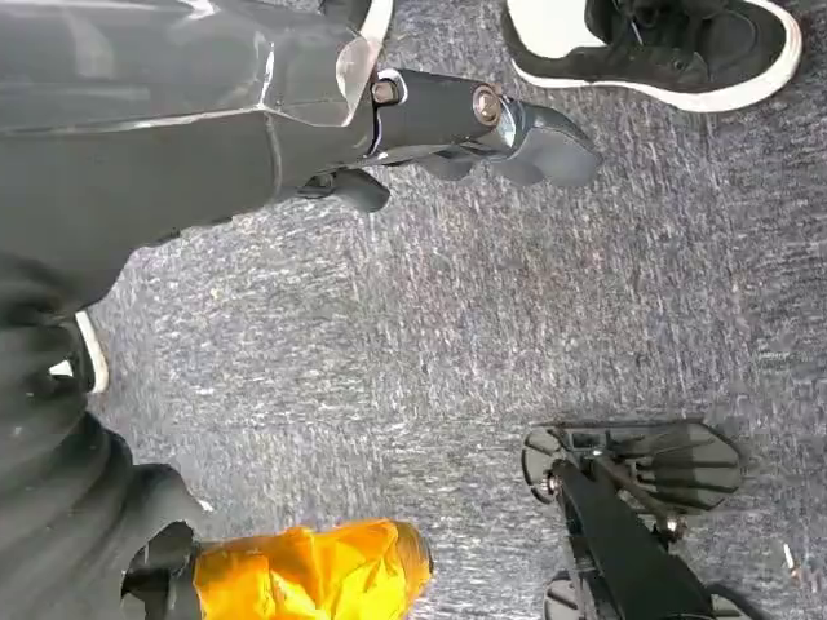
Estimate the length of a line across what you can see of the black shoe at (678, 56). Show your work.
True size ≈ 26.1 cm
Edges: (512, 56), (799, 56)
Size in pixels = 799 - 512 = 287 px
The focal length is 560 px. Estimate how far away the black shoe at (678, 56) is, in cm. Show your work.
Depth = focal length * true size / size in pixels = 560 * 26.1 / 287 = 50.9 cm
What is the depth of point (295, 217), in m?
0.819
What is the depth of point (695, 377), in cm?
57.2
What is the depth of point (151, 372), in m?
1.030
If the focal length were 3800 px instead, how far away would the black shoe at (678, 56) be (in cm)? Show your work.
Depth = focal length * true size / size in pixels = 3800 * 26.1 / 287 = 345.6 cm
